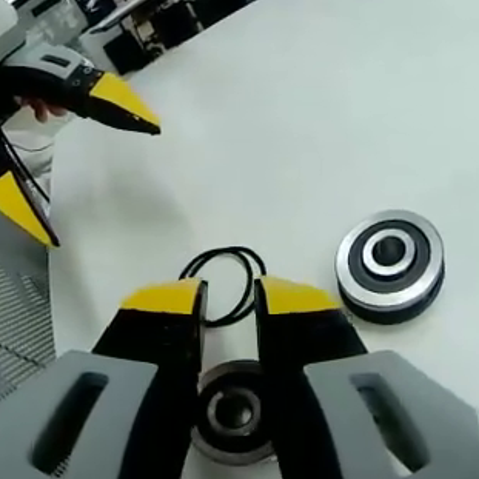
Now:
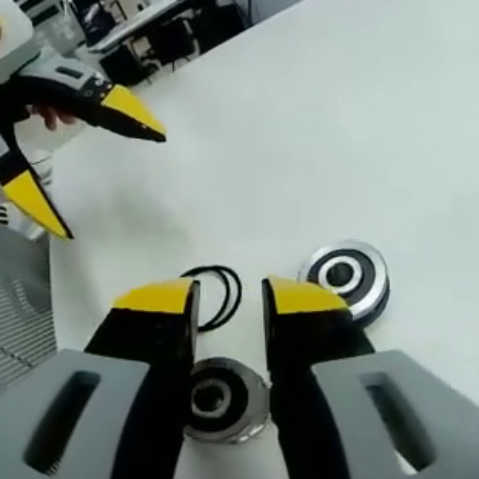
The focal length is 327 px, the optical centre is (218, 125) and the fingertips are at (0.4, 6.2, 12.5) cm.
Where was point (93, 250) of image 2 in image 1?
[89, 239]
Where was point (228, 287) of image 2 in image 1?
[250, 270]
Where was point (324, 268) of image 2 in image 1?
[369, 243]
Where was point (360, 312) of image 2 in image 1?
[411, 300]
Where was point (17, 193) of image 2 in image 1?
out of view
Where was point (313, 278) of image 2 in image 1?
[356, 254]
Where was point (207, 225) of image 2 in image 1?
[208, 208]
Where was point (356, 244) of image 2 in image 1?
[405, 214]
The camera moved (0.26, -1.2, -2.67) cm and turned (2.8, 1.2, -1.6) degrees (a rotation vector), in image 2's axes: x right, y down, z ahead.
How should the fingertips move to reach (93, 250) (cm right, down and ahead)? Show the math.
In image 1: (89, 239)
Lens distortion: too large to triangulate
Estimated depth ≈ 24.9 cm
Right of the camera ≈ -10.6 cm
Down from the camera ≈ 10.6 cm
Offset = (right, down, depth) - fingertips = (-10.6, 10.6, 24.9) - (0.4, 6.2, 12.5) = (-11.0, 4.4, 12.4) cm
Would closing now pinch that exact spot? no
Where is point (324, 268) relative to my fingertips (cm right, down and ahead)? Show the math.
In image 1: (369, 243)
Lens distortion: too large to triangulate
Estimated depth ≈ 13.4 cm
Right of the camera ≈ 4.9 cm
Down from the camera ≈ 6.6 cm
Offset = (right, down, depth) - fingertips = (4.9, 6.6, 13.4) - (0.4, 6.2, 12.5) = (4.5, 0.4, 0.9) cm
Would closing now pinch that exact spot? maybe
